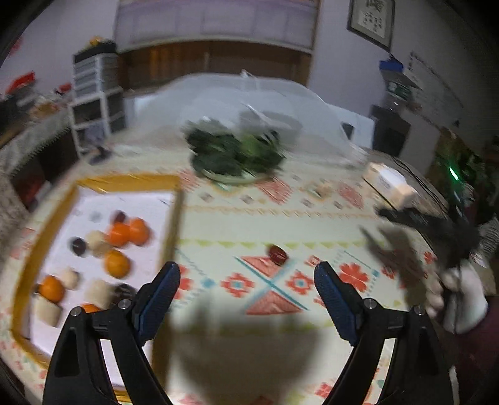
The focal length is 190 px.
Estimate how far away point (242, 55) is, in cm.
110.3
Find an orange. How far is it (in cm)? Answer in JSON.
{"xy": [117, 263], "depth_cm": 17.6}
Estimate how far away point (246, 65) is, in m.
1.16
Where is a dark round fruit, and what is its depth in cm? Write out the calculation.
Position in the image: (276, 253)
Edges: (268, 246), (284, 262)
Size in pixels = √((284 − 268)² + (262 − 246)²) = 23 px
Real size ≈ 2.9 cm
Depth = focal length × real size ÷ size in pixels = 190 × 2.9 ÷ 23 = 24.0 cm
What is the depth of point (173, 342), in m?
0.15
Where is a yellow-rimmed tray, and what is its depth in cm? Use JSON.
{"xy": [127, 186], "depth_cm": 29.2}
